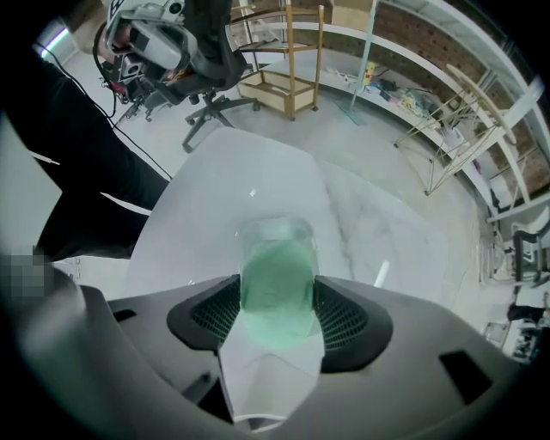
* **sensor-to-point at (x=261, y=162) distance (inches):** 7
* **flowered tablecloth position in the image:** not in frame
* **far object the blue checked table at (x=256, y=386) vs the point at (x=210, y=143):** no blue checked table in view
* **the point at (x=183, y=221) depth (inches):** 7
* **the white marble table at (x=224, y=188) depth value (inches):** 7
